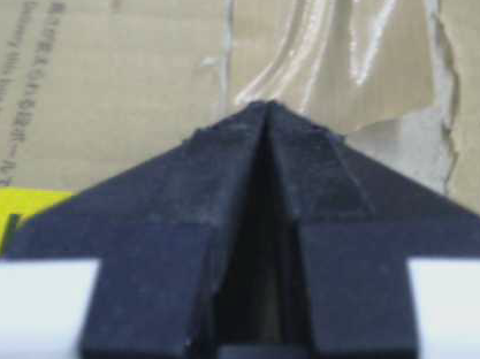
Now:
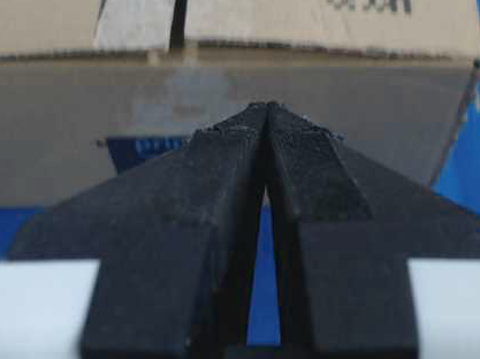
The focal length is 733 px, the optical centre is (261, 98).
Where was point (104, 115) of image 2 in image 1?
out of view
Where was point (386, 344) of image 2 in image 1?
on the gripper
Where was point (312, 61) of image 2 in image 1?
out of view
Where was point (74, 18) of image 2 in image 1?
out of view
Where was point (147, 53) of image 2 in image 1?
out of view
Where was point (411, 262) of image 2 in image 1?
on the gripper
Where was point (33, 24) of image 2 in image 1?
out of view
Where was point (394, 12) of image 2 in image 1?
out of view
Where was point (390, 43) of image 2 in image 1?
out of view
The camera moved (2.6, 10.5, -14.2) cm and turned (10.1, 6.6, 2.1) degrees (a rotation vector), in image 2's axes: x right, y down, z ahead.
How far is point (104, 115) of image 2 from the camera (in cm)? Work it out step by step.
In image 1: out of view, so can't triangulate
Depth by eye ≈ 22.9 cm
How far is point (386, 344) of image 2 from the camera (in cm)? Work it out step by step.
In image 1: it moves with the camera, so can't triangulate
Depth by eye ≈ 6.0 cm
